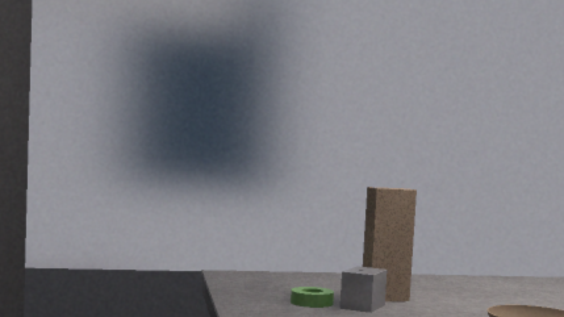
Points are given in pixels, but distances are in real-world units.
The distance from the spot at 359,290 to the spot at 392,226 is 5.0 inches.
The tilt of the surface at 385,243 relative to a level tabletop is 90°.
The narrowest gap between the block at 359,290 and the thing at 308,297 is 0.7 inches.
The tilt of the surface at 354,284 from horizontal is 90°.
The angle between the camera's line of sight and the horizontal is 0°.
